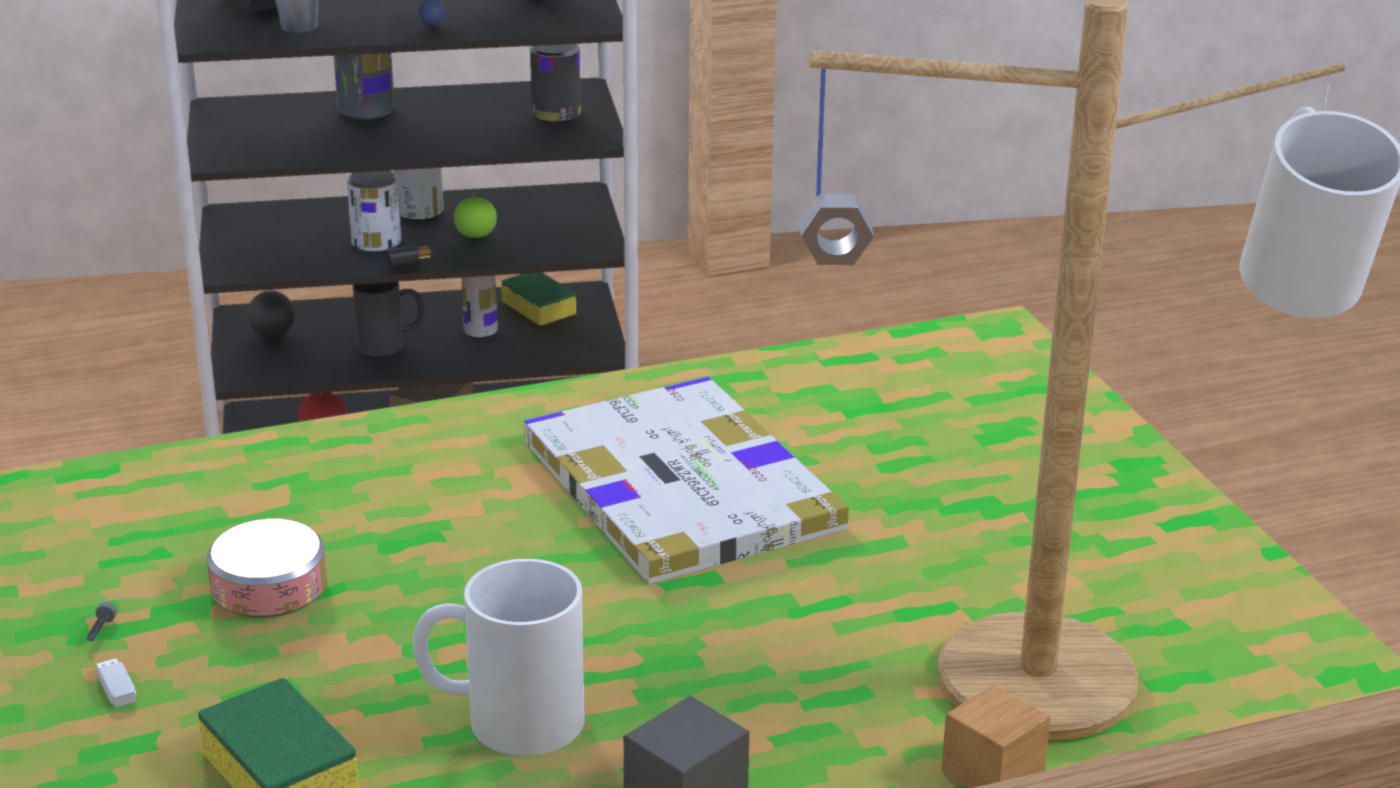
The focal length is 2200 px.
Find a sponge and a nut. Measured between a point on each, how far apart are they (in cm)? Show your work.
Sponge: pixel (276, 741), depth ≈ 140.6 cm
Nut: pixel (839, 248), depth ≈ 135.0 cm
Difference in the image plane ≈ 47.3 cm
Depth difference = 140.6 − 135.0 = 5.6 cm
Distance = √(difference in the image plane² + depth difference²) = √(47.3² + 5.6²) = 47.6 cm
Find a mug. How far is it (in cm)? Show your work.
Location: (1315, 224)
Edge pixels: (1293, 314), (1350, 115)
Apparent span = √((1350 − 1293)² + (314 − 115)²) = 207 px
True span ≈ 12.4 cm
Distance = focal length × true span / apparent span = 2200 × 12.4 / 207 = 131.8 cm
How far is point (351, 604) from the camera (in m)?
1.602
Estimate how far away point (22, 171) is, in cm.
394.1
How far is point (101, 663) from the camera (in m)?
1.524
